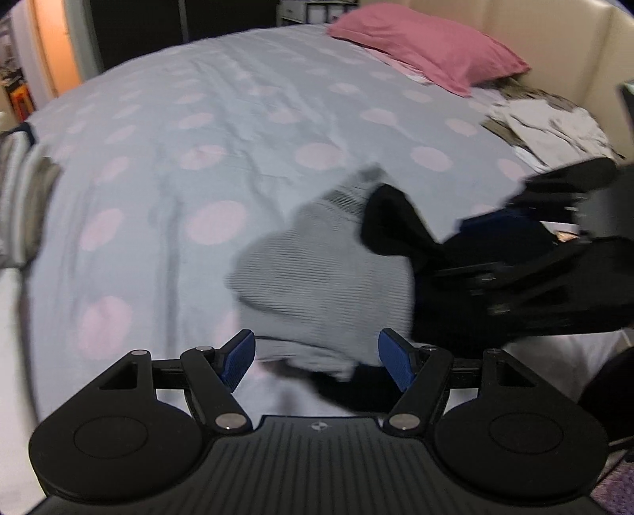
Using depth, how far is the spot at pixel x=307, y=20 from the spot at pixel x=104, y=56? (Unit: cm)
179.6 centimetres.
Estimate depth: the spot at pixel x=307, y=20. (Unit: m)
1.460 metres.
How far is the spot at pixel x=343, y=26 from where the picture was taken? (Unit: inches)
38.3 inches.
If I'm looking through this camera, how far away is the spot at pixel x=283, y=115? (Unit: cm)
51.3 centimetres.
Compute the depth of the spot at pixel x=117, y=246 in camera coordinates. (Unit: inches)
12.0 inches.
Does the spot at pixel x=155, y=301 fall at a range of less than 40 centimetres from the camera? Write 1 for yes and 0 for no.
1
